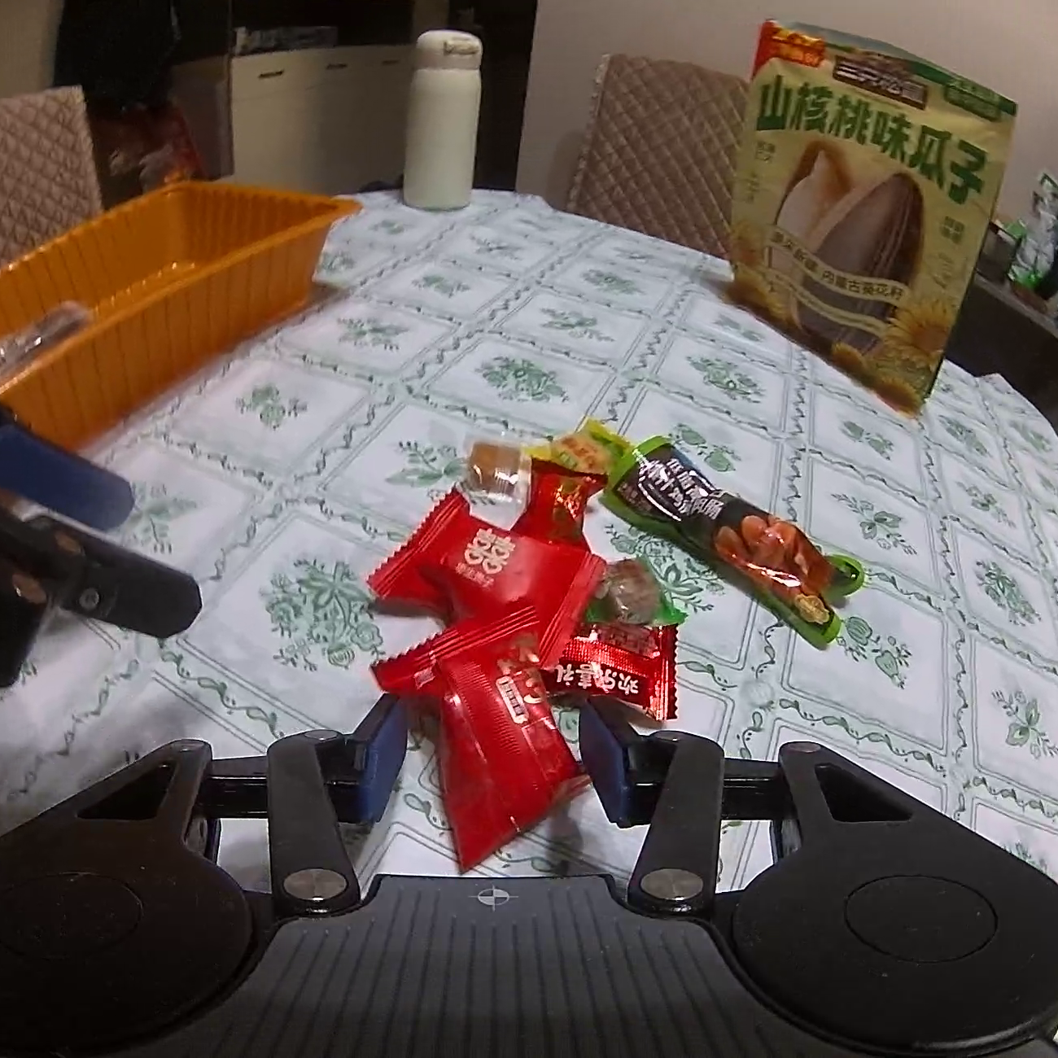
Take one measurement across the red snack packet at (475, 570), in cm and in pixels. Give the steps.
Actual size ~ 6.3 cm
Edge pixels: (408, 540), (580, 617)
Size in pixels = sqrt((580 - 408)**2 + (617 - 540)**2) = 188 px
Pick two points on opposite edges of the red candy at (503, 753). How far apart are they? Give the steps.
Actual size ~ 6.0 cm
Edge pixels: (449, 628), (534, 823)
Size in pixels = sqrt((534 - 449)**2 + (823 - 628)**2) = 213 px
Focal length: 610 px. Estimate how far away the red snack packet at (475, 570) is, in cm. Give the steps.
Distance = focal length * actual size / size in pixels = 610 * 6.3 / 188 = 20.4 cm
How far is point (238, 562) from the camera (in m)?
0.218
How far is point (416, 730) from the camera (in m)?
0.180
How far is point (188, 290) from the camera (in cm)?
25.1
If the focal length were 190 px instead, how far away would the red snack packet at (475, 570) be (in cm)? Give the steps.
Distance = focal length * actual size / size in pixels = 190 * 6.3 / 188 = 6.4 cm
